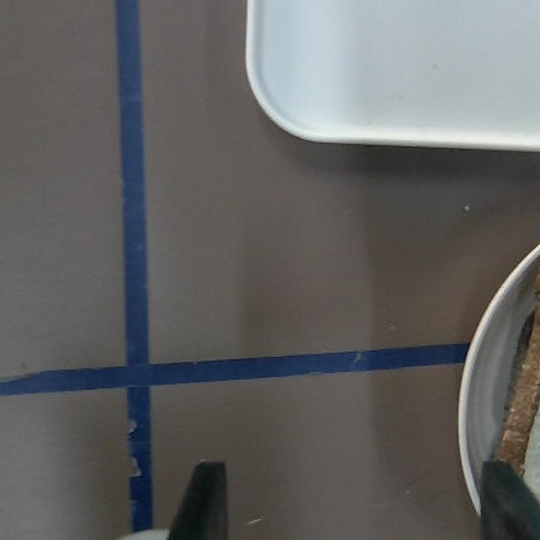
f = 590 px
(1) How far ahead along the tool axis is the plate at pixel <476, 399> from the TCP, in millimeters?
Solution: The fingertips would come level with the plate at pixel <476, 399> after a forward move of 114 mm.
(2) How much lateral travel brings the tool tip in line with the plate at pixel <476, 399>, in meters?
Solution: Compared with the fingertips, the plate at pixel <476, 399> sits off to the side by 0.066 m to the right.
